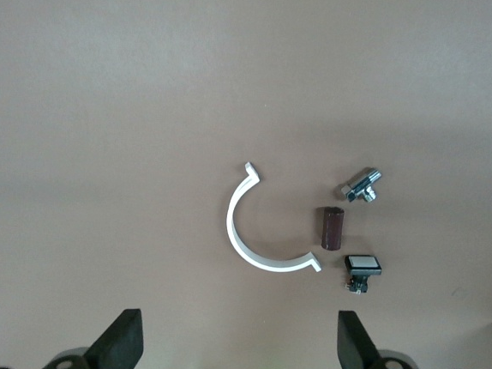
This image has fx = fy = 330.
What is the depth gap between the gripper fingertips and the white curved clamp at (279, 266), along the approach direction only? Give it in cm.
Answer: 35.3 centimeters
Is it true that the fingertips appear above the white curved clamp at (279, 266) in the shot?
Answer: no
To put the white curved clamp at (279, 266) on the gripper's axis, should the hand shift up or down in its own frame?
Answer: down
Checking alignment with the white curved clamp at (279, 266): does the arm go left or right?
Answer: right
